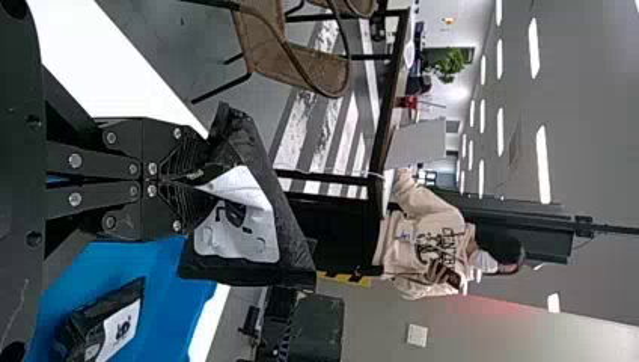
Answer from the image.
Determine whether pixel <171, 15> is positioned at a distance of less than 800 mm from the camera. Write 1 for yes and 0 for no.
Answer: 0
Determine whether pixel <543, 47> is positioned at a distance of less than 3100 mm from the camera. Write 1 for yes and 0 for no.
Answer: 0
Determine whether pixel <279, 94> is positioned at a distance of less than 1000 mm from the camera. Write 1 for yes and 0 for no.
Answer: 0
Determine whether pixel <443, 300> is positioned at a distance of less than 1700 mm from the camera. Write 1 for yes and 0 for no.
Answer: 0
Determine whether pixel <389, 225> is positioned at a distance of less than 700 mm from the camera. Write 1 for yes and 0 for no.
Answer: 0
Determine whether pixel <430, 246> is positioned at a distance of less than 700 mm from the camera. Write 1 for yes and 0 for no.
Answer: 0
